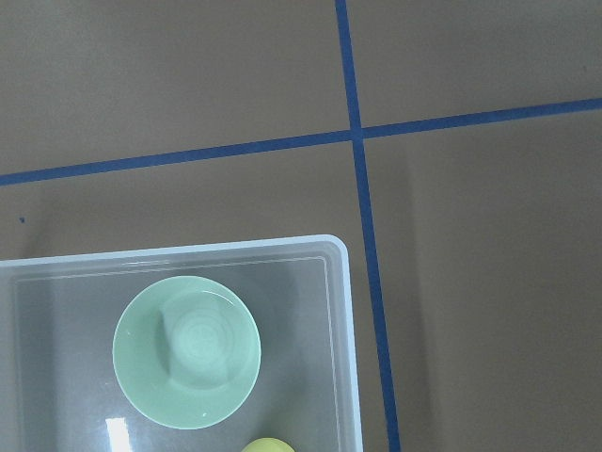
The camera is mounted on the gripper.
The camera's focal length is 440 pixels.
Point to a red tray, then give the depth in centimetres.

I can't spot any red tray.

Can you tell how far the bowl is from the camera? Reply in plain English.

The estimated depth of the bowl from the camera is 39.0cm.

